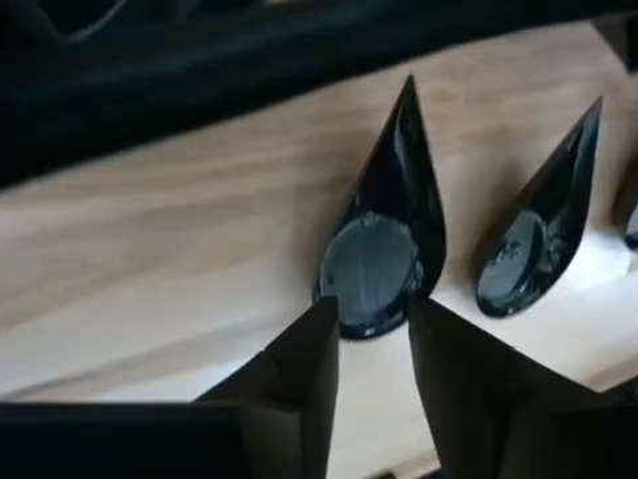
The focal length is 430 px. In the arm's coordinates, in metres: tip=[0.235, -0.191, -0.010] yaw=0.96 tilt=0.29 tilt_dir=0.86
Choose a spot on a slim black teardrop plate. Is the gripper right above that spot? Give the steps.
Slim black teardrop plate: at (386, 250)
Where the gripper would land: (338, 264)
Error right in the image: about 0.017 m
Error up in the image: about 0.003 m
Image right, in the arm's axes = (cos(yaw), sin(yaw)) = (cos(0.96), sin(0.96)) = (0.574, 0.819)
Image up, in the arm's axes = (-sin(yaw), cos(yaw)) = (-0.819, 0.574)
Move = error right * image right + error up * image up = 0.017 * (0.574, 0.819) + 0.003 * (-0.819, 0.574) = (0.007, 0.016) m
New position = tip + move = (0.235, -0.191) + (0.007, 0.016) = (0.242, -0.175) m
Length of the move = sqrt(0.007^2 + 0.016^2) = 0.017 m
Lined up (within 0.02 m)? 0.017 < 0.02, so yes
